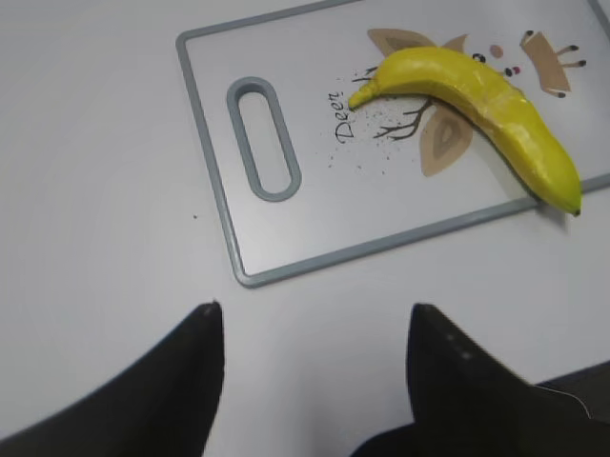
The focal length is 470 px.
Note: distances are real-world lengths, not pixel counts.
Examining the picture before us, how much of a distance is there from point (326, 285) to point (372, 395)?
0.08 metres

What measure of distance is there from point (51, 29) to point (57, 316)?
0.25 metres

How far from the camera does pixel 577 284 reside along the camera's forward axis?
344mm

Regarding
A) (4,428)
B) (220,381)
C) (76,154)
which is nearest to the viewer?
(220,381)

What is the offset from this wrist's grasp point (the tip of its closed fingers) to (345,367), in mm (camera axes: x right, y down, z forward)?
(24, 75, 207)

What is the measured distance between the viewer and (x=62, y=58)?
0.40 m

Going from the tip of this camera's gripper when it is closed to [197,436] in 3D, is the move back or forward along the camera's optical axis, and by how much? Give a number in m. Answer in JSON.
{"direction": "back", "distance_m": 0.022}

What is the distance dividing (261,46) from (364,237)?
18.5 centimetres

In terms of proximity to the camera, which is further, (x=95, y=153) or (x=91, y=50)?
(x=91, y=50)

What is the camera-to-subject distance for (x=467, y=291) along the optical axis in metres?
0.34

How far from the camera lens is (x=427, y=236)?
1.151 feet

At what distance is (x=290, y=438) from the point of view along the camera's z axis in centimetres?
31.4

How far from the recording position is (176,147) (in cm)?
37.5

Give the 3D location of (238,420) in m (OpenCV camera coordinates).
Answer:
(-0.046, 0.139, 0.317)

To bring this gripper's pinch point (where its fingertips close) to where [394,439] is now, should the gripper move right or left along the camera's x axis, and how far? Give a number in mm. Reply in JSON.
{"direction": "right", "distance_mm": 55}

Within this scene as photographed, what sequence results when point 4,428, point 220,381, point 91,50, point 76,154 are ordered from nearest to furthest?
point 220,381
point 4,428
point 76,154
point 91,50

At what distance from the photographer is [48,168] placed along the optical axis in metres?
0.37

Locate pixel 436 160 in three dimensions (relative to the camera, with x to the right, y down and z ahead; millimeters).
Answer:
(100, -42, 365)

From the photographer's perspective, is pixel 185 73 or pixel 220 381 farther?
pixel 185 73

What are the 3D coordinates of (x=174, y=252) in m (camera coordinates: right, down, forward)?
(-0.099, 0.029, 0.351)

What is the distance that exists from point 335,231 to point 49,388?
0.741ft

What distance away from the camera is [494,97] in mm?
348

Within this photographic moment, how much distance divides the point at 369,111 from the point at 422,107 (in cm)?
4.3

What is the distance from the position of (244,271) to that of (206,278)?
0.097 ft

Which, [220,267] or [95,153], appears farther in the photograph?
[95,153]

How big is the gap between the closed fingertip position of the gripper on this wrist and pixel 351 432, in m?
0.23

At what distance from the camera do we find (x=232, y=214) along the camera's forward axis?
0.35 m
